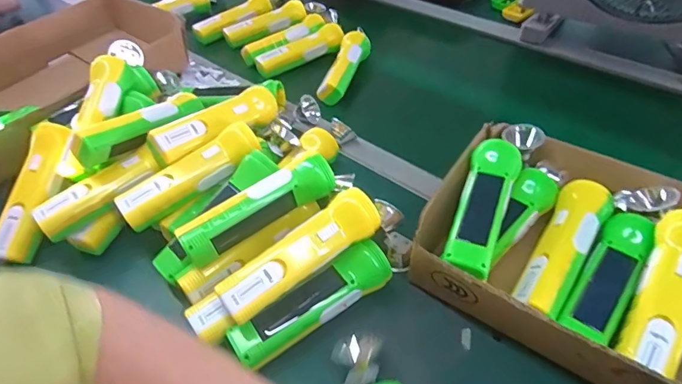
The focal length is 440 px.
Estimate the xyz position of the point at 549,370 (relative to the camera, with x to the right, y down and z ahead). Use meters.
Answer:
(0.182, 0.156, 0.390)

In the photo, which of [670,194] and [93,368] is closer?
[93,368]

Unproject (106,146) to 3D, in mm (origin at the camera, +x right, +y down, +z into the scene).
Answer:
(-256, -50, 481)

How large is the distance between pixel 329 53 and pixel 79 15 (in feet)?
1.398

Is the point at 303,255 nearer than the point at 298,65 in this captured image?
Yes

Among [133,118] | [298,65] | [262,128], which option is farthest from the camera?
[298,65]

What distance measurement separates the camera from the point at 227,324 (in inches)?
16.04

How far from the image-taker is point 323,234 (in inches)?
16.21

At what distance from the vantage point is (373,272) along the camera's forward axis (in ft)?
1.438

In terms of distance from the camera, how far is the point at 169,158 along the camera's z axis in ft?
1.605

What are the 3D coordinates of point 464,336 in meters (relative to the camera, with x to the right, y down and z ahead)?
(0.116, 0.136, 0.420)

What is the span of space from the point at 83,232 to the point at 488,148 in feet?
1.493

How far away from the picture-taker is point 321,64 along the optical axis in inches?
31.56

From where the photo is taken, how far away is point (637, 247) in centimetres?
42.2

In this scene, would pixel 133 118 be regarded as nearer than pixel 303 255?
No

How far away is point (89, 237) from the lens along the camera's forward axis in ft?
1.619

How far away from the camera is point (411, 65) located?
3.287 ft

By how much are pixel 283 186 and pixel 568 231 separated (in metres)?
0.281

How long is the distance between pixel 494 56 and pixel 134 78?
0.669m

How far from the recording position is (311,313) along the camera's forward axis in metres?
0.409

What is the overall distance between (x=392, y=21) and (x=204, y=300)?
0.810 meters

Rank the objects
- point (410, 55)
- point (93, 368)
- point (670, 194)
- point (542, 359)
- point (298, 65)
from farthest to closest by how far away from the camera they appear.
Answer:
point (410, 55)
point (298, 65)
point (670, 194)
point (542, 359)
point (93, 368)

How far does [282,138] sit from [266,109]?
0.050 meters
